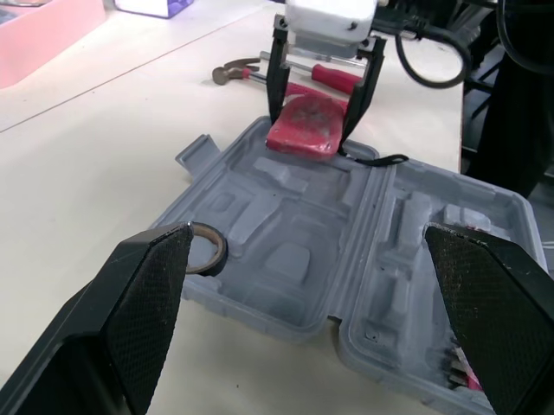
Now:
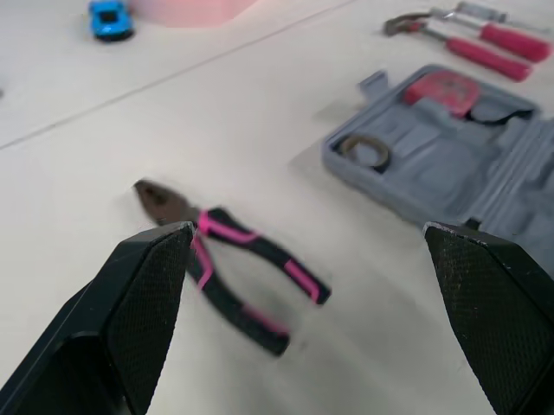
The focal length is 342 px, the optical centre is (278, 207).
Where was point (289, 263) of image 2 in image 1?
out of view
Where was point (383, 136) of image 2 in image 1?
[218, 216]
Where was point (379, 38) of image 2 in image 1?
[209, 89]
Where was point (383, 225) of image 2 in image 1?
[228, 351]
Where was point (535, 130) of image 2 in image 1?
[376, 177]
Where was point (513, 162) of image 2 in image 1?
[363, 222]
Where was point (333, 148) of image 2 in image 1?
hidden
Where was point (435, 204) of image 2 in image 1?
[288, 300]
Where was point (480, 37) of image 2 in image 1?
[312, 79]
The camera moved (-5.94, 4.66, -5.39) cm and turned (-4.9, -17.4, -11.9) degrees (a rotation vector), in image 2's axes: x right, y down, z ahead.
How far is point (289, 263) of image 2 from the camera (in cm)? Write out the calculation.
Match in image 1: out of view, so can't triangulate
Depth by eye ≈ 20.6 cm
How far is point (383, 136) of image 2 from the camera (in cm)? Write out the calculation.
Match in image 1: (218, 216)
Lens distortion: small
With the camera's turn undone = (218, 216) rotated by (4.9, 17.4, 11.9) degrees = (325, 185)
Disparity in x = 325 − 383 = -58 px
Pixels from centre = 325 − 278 = 47 px
Depth = (focal length × move right − pixels from centre × move ahead) / disparity = (342 × (-5.94) − 47 × (-5.39)) / (-58) = (-2031.48 − (-253.33)) / (-58) = -1778.15 / (-58) = 30.7 cm
